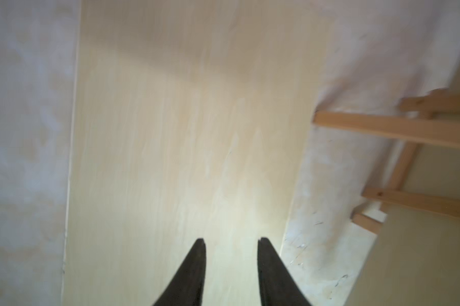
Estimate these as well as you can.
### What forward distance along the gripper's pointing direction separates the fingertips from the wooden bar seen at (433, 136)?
8.6 cm

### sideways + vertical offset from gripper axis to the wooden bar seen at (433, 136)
18.8 cm to the right, then 2.8 cm up

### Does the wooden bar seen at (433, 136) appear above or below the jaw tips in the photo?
above

